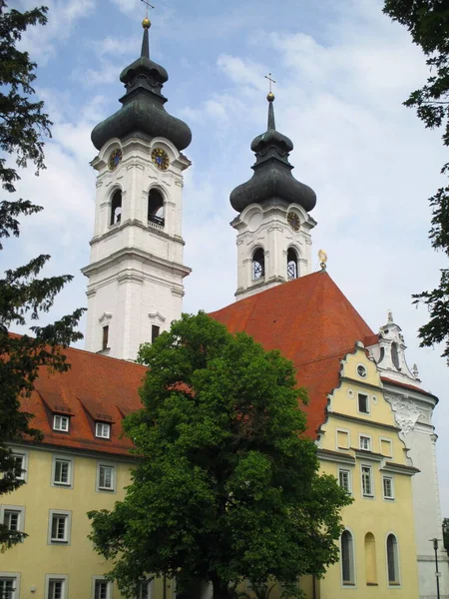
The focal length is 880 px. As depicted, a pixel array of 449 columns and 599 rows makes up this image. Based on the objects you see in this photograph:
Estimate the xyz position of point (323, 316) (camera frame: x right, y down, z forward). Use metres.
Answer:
(4.91, 0.86, 43.34)

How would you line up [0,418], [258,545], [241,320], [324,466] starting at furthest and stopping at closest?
[241,320] → [324,466] → [258,545] → [0,418]

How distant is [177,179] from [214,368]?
103 ft

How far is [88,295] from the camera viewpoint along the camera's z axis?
56281 mm

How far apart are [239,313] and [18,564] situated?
2356cm

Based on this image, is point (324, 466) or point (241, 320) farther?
point (241, 320)

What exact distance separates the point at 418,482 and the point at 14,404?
32957 mm

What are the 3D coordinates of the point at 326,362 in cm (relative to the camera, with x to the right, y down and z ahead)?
(457, 283, 3916)

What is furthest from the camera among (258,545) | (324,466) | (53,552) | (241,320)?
(241,320)

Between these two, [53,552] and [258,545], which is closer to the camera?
[258,545]

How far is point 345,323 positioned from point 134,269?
15.0 m

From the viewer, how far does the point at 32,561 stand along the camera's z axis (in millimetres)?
29062

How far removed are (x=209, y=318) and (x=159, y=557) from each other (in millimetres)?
8160

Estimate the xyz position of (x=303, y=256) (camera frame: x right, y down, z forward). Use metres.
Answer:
(6.07, -3.32, 67.12)

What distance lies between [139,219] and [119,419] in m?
22.1

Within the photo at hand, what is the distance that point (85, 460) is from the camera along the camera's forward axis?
105ft

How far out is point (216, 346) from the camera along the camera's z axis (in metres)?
29.8

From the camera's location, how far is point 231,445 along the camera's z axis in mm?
27609

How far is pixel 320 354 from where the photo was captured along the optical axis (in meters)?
41.1

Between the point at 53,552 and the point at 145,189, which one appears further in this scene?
the point at 145,189

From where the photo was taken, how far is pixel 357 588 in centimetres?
3494

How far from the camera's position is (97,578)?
30.7m

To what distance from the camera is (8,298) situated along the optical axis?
57.4 feet
